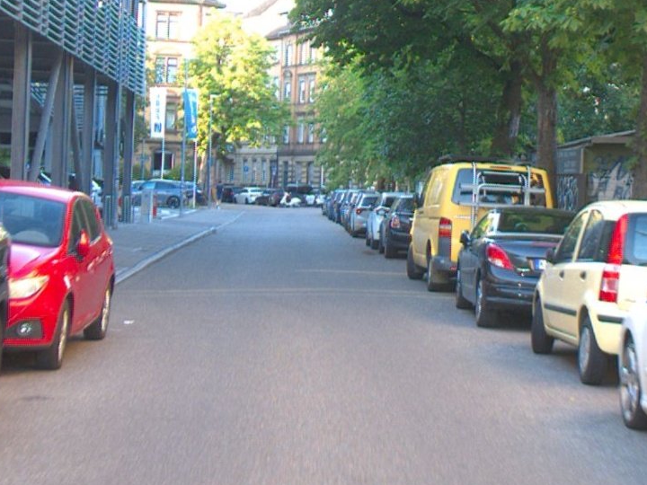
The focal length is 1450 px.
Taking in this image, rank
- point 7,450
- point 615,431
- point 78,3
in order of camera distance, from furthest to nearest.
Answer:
point 78,3 > point 615,431 > point 7,450

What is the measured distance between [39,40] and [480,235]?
20063 millimetres

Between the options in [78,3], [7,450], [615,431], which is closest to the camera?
[7,450]

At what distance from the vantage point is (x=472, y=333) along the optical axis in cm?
1573

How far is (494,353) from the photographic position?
14082 millimetres

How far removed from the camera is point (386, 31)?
43067 millimetres

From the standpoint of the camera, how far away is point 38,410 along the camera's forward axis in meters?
9.74

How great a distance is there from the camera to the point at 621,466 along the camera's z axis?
819cm

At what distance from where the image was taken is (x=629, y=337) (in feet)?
33.6

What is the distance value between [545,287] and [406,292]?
7094 millimetres

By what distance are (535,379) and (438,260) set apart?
10.1m

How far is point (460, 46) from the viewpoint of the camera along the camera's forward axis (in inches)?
1550

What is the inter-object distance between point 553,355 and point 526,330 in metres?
2.38

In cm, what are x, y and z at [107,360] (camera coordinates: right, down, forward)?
(-186, 97, 1254)

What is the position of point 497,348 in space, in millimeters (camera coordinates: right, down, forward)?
(1732, 1007, 14486)

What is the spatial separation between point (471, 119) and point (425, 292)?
2950 centimetres

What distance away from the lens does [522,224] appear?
57.8 ft

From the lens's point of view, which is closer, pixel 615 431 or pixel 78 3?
pixel 615 431

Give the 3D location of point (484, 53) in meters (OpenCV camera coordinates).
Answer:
(5.22, -5.85, 46.76)

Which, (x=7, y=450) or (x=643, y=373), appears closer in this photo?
(x=7, y=450)

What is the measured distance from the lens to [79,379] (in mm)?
11310

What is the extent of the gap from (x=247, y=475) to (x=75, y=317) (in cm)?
520

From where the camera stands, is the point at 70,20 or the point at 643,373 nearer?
the point at 643,373
